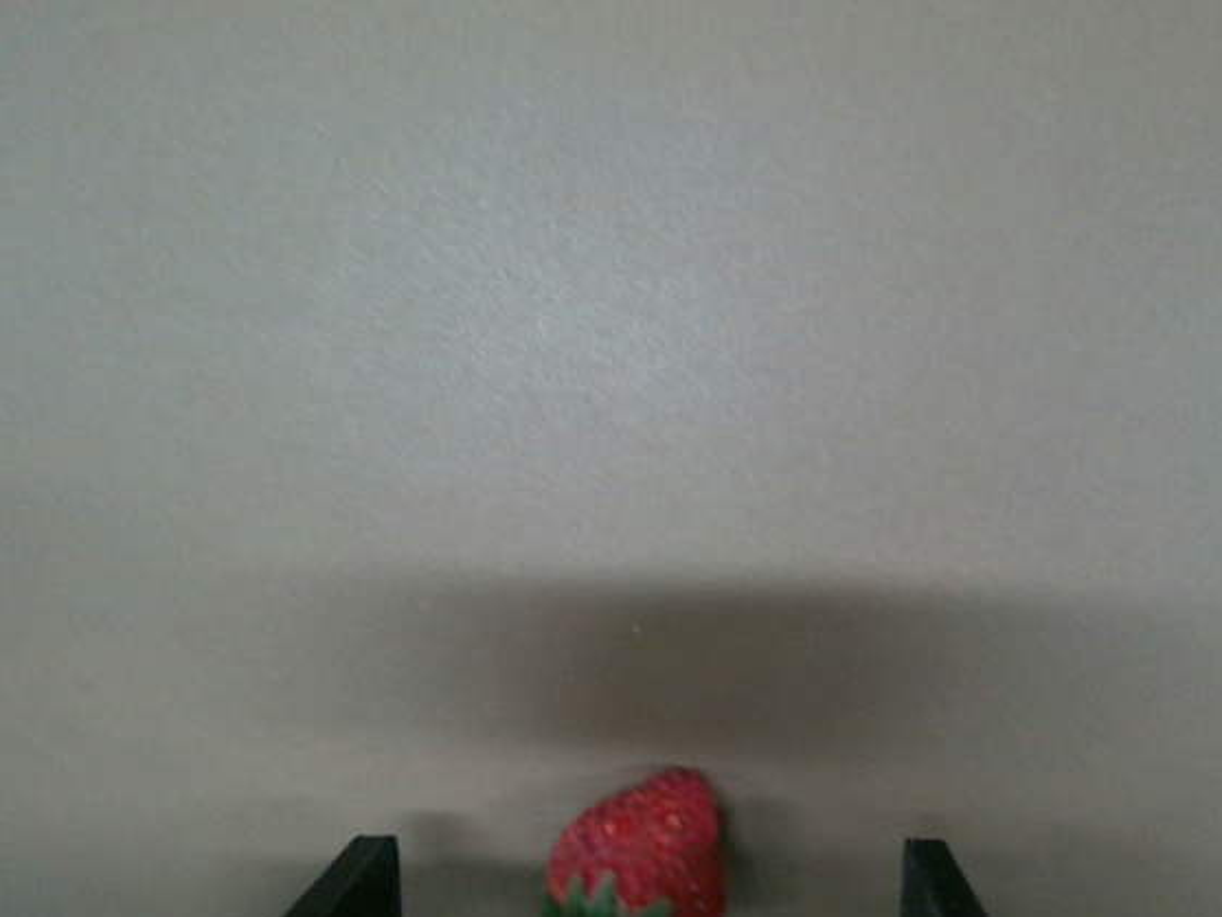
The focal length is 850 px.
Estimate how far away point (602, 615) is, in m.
0.162
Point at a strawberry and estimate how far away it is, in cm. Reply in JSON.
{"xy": [635, 904], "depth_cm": 14.3}
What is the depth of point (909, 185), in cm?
15.7
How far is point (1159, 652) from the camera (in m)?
0.165
